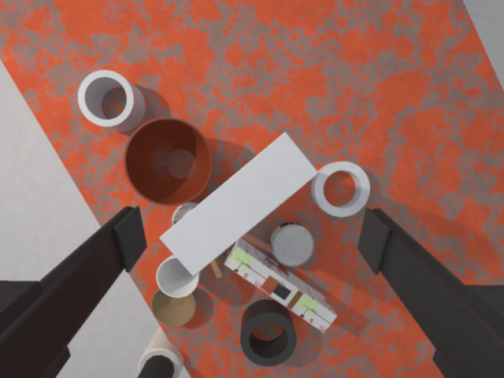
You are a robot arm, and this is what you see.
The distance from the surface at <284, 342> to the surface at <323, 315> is 10.7 centimetres.
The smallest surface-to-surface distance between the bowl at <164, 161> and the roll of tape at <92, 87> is 4.4 centimetres.
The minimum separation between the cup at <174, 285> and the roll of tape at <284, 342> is 12.7 centimetres.
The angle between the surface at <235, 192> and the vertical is 90 degrees.
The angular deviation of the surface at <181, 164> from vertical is 90 degrees.
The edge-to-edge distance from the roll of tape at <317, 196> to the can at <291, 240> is 5.1 centimetres.
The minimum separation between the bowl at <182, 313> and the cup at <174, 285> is 1.2 centimetres.
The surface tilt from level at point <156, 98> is 0 degrees.
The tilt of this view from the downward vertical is 4 degrees.
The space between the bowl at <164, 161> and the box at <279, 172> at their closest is 1.9 centimetres.
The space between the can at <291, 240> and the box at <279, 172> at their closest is 8.0 centimetres.
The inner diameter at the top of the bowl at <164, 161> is 14.5 centimetres.
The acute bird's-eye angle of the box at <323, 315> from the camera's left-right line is 36 degrees.
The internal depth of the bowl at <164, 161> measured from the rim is 7.8 centimetres.
